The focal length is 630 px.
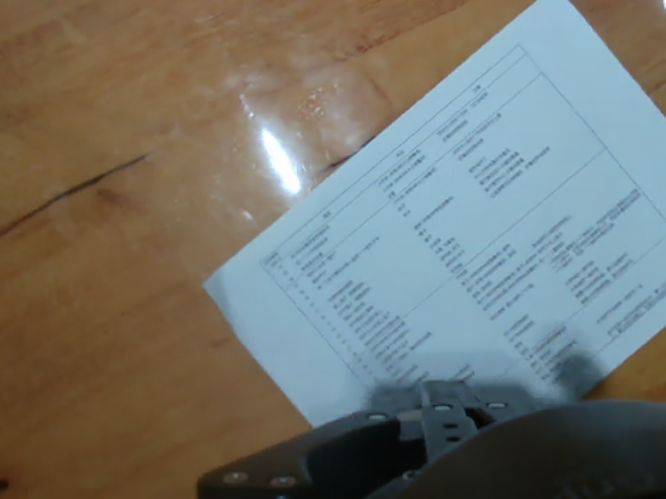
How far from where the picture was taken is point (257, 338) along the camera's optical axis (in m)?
0.399

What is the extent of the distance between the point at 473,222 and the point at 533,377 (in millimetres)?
106

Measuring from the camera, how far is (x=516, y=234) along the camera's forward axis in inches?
15.78

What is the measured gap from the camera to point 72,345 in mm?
398

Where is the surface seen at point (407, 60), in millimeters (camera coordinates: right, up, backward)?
(47, 121, -401)

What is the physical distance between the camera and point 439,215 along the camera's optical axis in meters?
0.401

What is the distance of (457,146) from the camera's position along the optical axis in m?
0.401

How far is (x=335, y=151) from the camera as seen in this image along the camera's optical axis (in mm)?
401

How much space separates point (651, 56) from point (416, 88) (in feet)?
0.498

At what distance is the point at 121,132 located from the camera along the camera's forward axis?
1.311ft

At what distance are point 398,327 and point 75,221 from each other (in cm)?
21.5

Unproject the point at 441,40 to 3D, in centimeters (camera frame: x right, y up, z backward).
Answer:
(7.0, 13.3, -40.1)

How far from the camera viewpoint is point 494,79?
401 mm

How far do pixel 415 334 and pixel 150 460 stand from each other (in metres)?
0.186

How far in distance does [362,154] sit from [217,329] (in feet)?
0.475

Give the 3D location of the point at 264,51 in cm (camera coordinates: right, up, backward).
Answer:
(-4.4, 12.6, -40.1)

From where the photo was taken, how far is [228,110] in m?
0.400

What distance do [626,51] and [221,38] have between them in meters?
0.259
